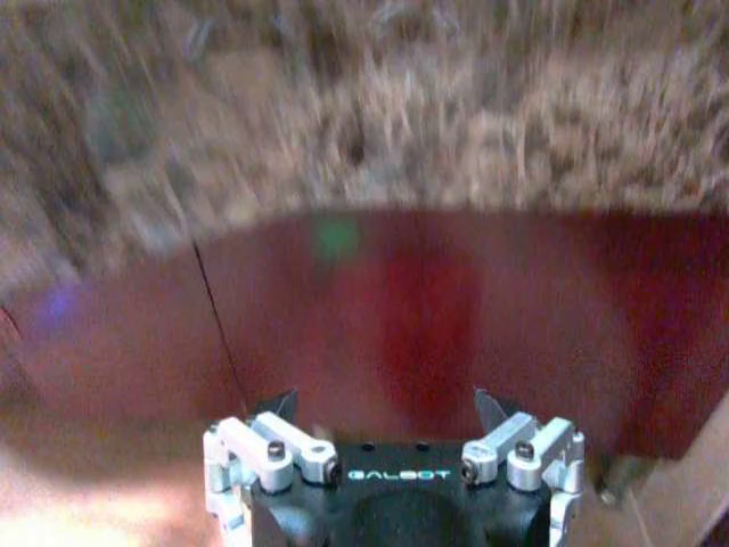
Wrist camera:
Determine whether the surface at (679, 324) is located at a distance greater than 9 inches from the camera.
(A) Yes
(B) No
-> (A) Yes
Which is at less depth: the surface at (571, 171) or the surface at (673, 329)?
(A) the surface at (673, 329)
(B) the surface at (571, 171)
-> (B) the surface at (571, 171)
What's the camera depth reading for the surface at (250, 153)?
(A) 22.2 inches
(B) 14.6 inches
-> (B) 14.6 inches
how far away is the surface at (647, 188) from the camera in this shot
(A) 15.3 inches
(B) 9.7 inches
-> (A) 15.3 inches
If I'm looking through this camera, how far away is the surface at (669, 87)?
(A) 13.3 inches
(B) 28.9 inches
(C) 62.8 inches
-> (A) 13.3 inches
